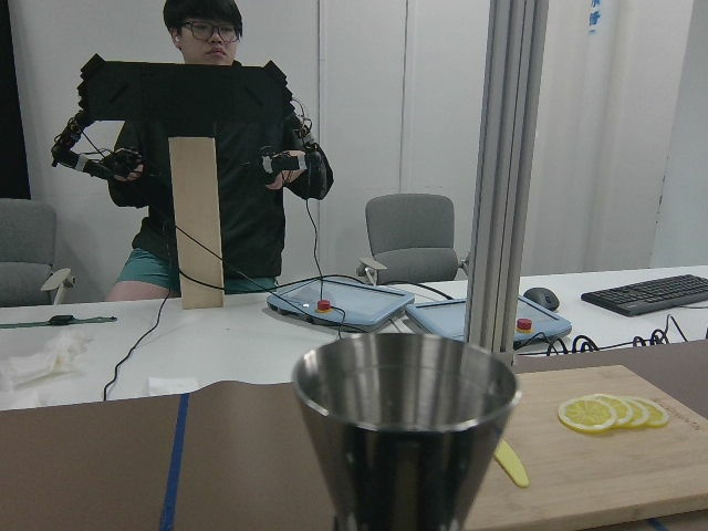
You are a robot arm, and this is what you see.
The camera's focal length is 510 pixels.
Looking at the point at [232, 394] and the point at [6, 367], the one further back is the point at [6, 367].
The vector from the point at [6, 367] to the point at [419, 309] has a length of 79cm.
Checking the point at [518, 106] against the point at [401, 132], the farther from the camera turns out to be the point at [401, 132].
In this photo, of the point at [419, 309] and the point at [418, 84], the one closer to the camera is the point at [419, 309].
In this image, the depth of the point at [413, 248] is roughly 234cm.
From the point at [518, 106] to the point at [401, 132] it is 202cm.
